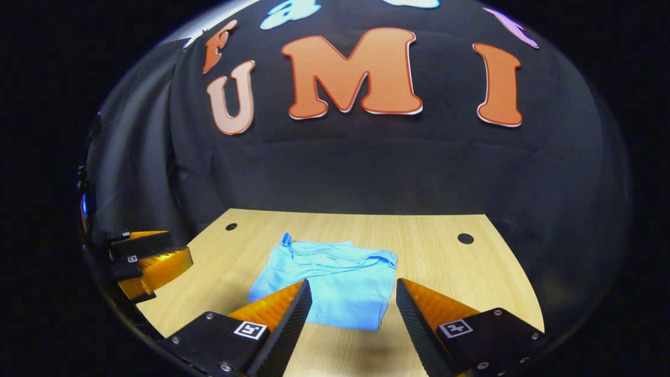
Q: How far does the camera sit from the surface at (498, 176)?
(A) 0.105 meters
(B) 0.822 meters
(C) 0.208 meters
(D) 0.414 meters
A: (D)
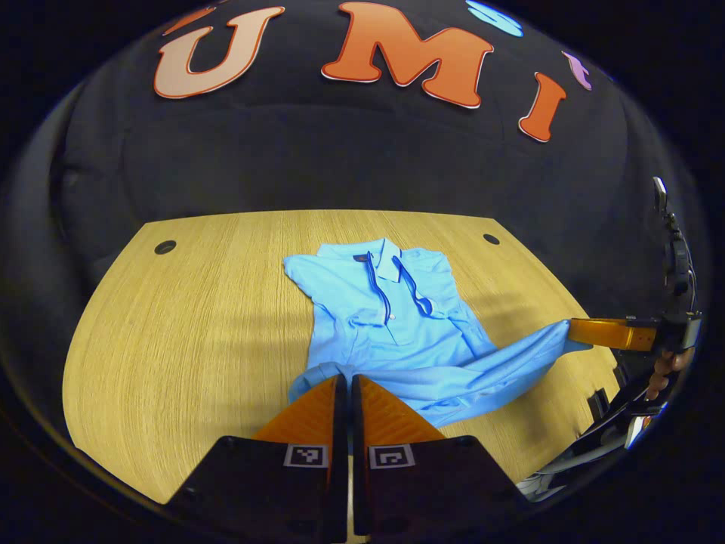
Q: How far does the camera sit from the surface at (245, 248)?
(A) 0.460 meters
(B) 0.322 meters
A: (A)
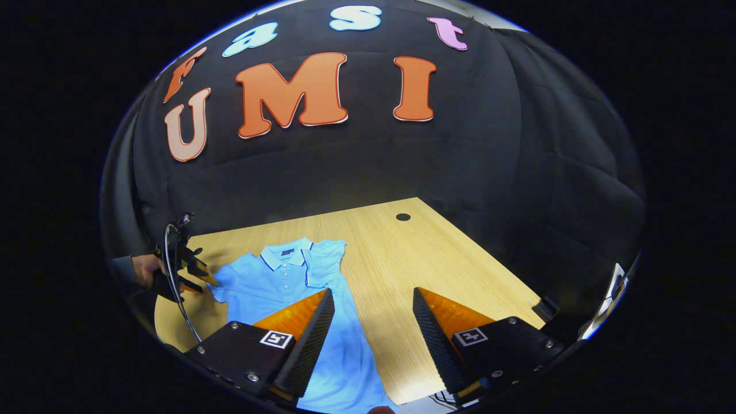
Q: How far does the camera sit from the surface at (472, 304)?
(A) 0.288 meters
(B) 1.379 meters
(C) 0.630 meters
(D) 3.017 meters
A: (A)
